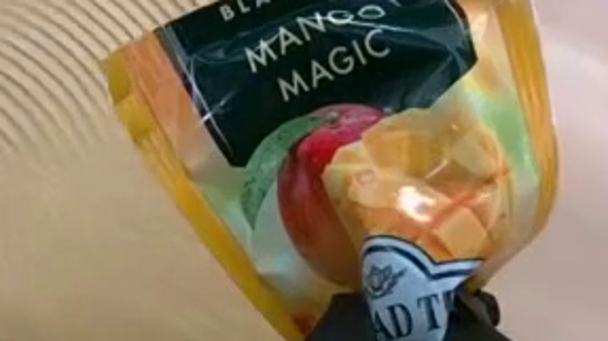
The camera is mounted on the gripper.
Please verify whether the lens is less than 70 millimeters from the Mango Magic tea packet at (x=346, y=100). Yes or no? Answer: no
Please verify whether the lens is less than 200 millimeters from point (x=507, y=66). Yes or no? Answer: yes
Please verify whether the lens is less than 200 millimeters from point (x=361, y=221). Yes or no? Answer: yes
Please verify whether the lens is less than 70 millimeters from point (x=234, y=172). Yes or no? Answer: no
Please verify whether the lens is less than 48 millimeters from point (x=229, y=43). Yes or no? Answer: no
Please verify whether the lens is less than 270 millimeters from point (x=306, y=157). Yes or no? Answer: yes
